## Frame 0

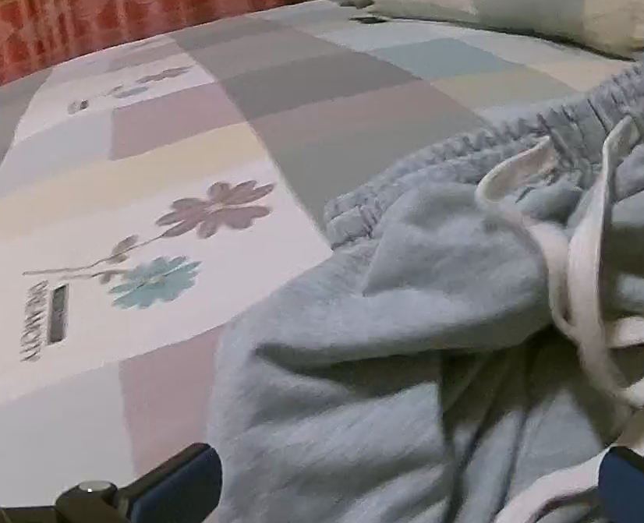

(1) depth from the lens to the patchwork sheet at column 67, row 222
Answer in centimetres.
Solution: roughly 54.0 centimetres
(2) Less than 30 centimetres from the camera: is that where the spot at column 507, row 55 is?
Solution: no
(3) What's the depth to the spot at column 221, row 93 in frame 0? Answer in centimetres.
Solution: roughly 82.0 centimetres
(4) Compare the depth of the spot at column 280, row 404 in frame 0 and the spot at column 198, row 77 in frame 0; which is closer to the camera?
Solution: the spot at column 280, row 404 in frame 0
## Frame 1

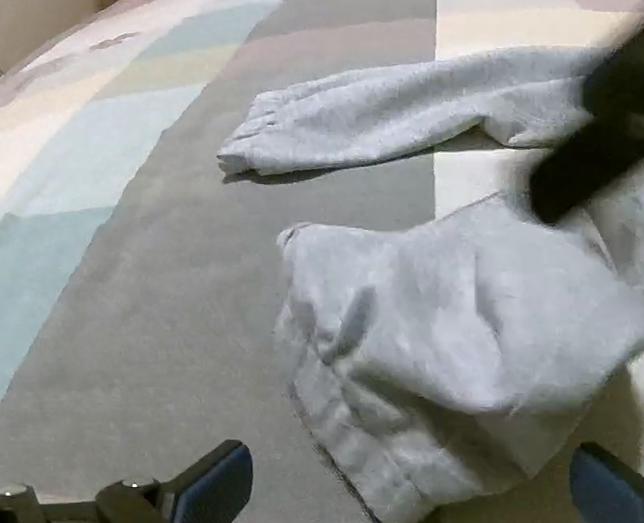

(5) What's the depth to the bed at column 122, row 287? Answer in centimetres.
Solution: roughly 33.5 centimetres
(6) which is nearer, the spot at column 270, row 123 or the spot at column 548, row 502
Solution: the spot at column 548, row 502
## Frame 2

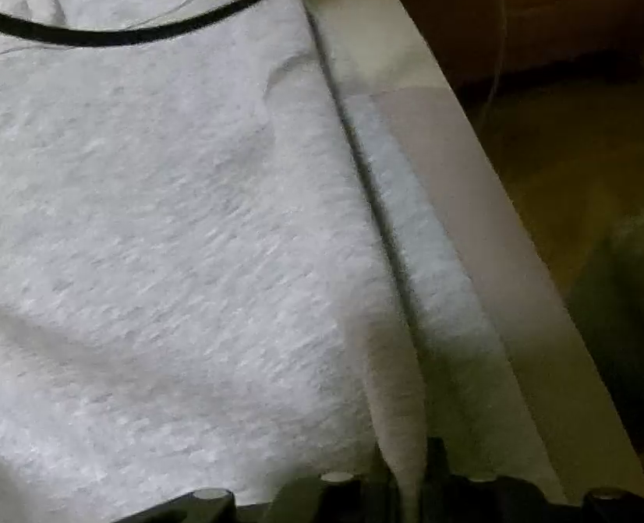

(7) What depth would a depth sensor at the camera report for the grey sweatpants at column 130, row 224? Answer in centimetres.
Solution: roughly 19.9 centimetres
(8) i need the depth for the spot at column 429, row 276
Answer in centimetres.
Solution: roughly 18.4 centimetres
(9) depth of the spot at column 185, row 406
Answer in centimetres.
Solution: roughly 16.3 centimetres
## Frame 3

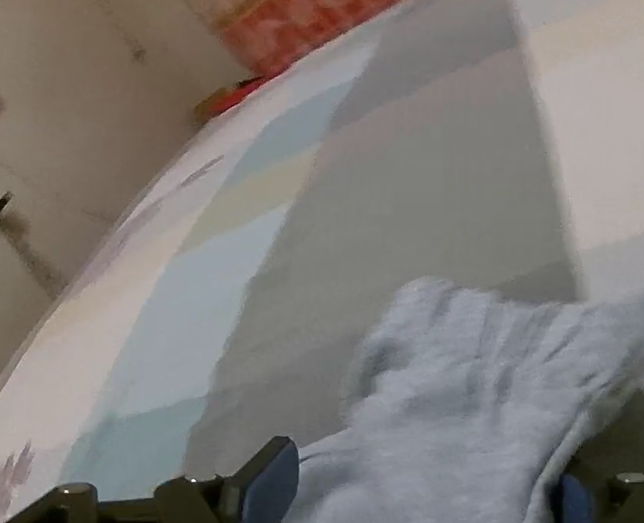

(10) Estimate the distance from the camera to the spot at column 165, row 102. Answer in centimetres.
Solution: roughly 217.8 centimetres
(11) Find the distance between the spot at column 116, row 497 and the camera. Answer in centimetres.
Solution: roughly 33.3 centimetres
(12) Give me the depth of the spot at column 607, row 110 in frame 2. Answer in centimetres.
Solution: roughly 91.2 centimetres
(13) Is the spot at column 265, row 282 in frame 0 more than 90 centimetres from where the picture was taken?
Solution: no
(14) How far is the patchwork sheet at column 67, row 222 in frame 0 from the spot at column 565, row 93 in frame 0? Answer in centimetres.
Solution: roughly 60.6 centimetres
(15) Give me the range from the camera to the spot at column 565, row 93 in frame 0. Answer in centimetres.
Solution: roughly 68.8 centimetres
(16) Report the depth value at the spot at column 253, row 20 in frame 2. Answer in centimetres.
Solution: roughly 24.6 centimetres
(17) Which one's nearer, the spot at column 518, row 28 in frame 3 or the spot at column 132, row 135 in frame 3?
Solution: the spot at column 518, row 28 in frame 3
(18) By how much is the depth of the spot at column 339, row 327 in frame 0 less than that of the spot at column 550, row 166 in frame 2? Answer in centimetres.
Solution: 67.5 centimetres
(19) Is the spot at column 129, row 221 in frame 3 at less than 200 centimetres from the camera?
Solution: yes
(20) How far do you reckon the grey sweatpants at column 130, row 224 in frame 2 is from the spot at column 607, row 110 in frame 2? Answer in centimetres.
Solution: roughly 94.4 centimetres
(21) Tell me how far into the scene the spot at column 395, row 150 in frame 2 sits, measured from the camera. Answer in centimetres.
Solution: roughly 21.4 centimetres
